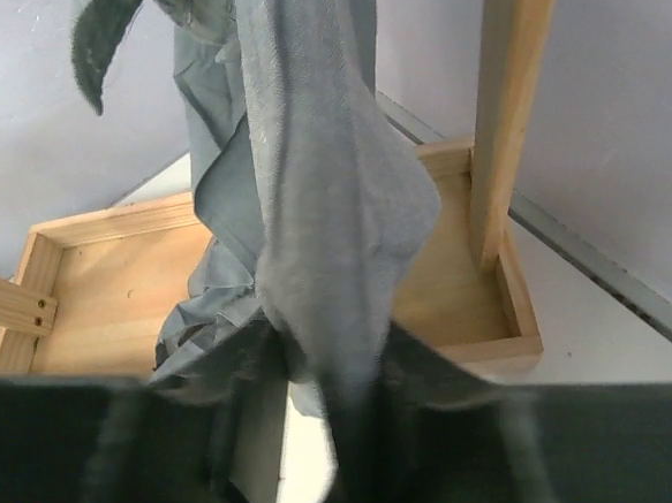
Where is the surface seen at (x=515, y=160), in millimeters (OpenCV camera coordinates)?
(111, -57, 279)

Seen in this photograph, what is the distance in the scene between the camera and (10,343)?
503mm

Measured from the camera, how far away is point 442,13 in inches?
16.20

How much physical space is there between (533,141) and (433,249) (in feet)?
0.469

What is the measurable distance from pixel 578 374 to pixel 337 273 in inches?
15.29

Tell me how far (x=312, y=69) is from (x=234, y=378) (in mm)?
62

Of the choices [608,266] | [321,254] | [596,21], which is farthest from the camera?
[608,266]

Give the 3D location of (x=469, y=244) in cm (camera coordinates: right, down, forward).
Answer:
(14.0, -0.7, 47.5)

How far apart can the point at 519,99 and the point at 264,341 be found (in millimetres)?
197

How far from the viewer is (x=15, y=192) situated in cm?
60.0

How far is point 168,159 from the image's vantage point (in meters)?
0.705

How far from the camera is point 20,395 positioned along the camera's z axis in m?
0.033

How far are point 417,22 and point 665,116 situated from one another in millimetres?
248

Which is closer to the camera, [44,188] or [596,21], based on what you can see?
[596,21]

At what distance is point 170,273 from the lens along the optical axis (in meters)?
0.543

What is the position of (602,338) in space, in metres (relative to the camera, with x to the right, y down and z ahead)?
(0.242, 0.079, 0.412)

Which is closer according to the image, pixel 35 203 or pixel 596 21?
pixel 596 21

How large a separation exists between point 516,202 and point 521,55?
317 mm

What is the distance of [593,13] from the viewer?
0.959 feet

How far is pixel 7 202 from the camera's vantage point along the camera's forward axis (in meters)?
0.601

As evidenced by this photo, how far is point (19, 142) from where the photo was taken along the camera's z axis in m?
0.559

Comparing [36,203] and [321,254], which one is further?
[36,203]

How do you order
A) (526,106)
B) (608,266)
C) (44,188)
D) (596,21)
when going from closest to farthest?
(526,106)
(596,21)
(608,266)
(44,188)
